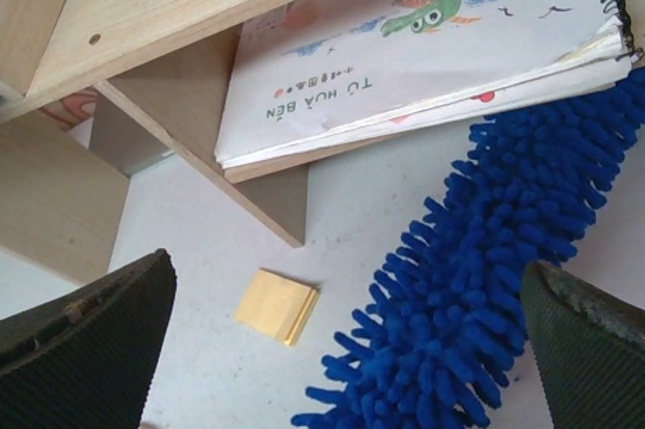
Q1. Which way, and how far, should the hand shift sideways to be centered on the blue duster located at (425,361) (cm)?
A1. 4 cm to the right

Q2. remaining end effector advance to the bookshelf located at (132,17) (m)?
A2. 0.21 m

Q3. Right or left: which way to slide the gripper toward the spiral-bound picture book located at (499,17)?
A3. right

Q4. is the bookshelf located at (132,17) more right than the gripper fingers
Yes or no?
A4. no

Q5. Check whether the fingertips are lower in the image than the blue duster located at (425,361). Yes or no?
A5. no

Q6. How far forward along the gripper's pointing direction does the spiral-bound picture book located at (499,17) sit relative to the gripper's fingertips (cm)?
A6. 23 cm

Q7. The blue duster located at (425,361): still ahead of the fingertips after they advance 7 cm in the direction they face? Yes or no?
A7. no

